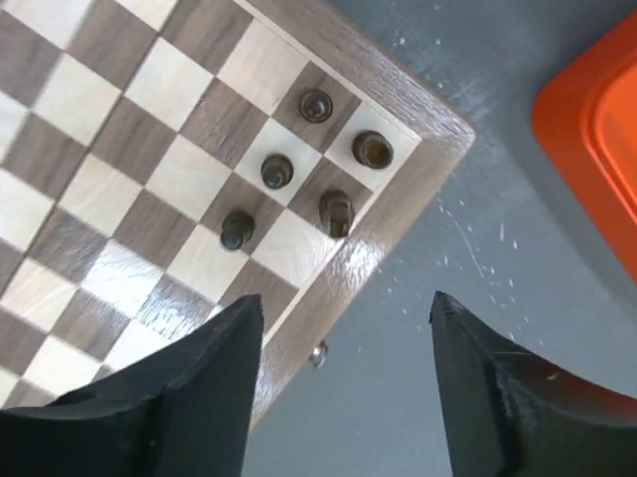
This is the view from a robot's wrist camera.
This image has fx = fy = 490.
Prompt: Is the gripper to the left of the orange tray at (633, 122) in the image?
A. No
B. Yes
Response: B

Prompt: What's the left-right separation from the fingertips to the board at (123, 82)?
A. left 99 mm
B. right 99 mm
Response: A

